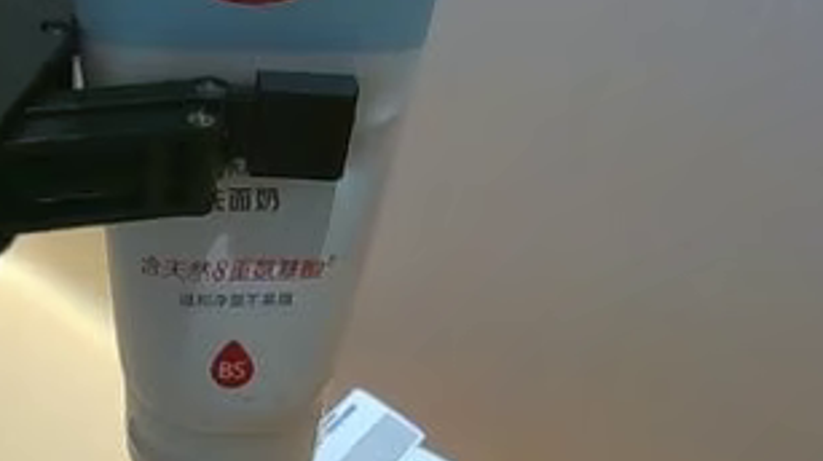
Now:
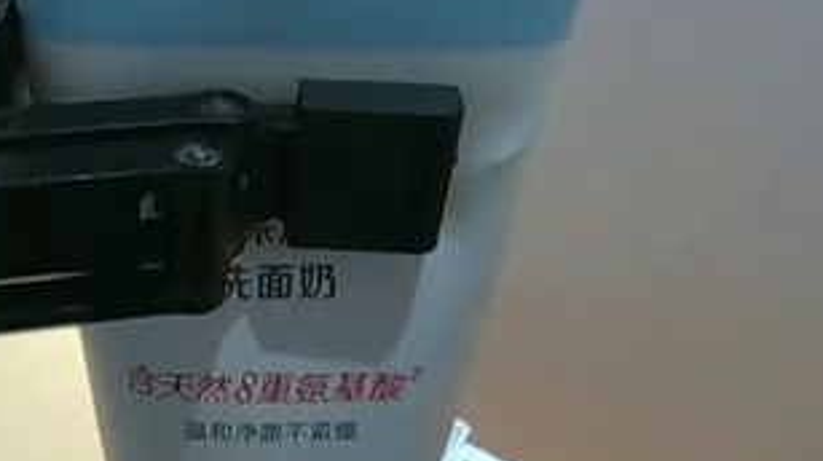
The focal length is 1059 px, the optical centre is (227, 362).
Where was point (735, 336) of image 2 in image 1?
[668, 355]
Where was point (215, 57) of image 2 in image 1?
moved
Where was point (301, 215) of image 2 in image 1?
moved
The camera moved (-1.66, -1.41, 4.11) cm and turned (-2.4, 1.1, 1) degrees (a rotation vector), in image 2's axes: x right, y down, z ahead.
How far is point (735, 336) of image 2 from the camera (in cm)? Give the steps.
In image 1: (668, 355)
Lens distortion: small
Corrected for the turn = (668, 355) rotated by (2.4, -1.1, -1) degrees = (644, 303)
Parallax in x = 644 - 735 = -91 px
Pixels from centre = 644 - 227 = 417 px
Depth = (focal length × move right - pixels from centre × move ahead) / parallax = (1059 × (-1.66) - 417 × 4.11) / (-91) = (-1757.94 - 1713.87) / (-91) = -3471.81 / (-91) = 38.2 cm
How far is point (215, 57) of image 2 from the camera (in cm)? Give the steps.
In image 1: it moved, so can't triangulate
Depth ≈ 10.6 cm
